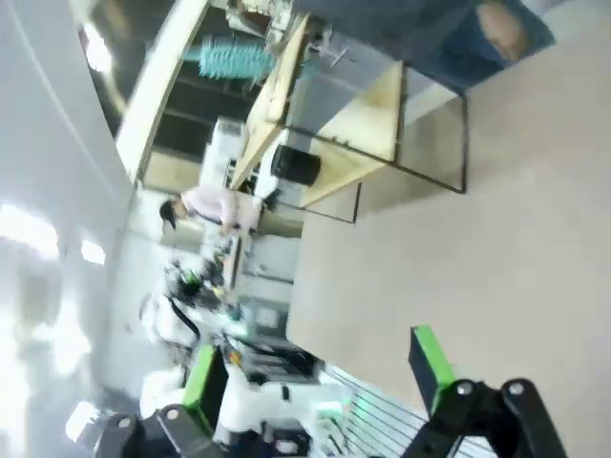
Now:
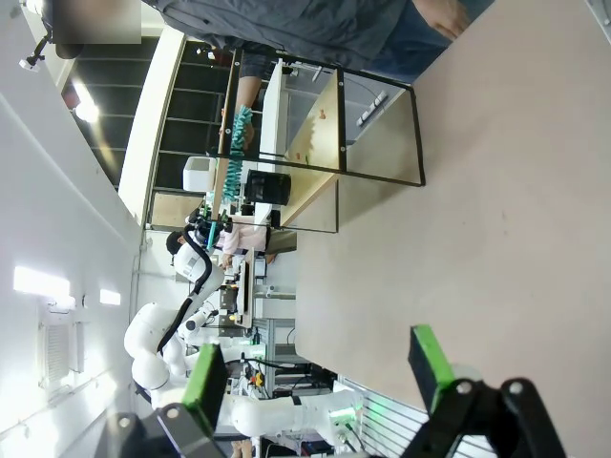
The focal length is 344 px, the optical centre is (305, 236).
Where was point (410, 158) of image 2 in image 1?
[451, 164]
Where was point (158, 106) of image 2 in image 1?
[170, 65]
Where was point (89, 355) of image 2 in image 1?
[64, 311]
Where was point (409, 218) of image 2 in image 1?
[443, 224]
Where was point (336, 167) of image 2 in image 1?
[388, 158]
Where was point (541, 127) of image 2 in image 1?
[600, 164]
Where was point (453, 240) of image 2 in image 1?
[491, 254]
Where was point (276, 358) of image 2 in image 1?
[257, 338]
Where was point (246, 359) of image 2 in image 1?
[225, 335]
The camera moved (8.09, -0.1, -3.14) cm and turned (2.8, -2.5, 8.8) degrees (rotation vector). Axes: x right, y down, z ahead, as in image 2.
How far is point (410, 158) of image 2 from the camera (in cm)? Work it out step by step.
Match in image 1: (451, 164)
Lens distortion: too large to triangulate
Depth by eye ≈ 61.5 cm
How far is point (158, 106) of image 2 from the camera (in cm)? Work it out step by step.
Match in image 1: (170, 65)
Lens distortion: too large to triangulate
Depth by eye ≈ 555.8 cm
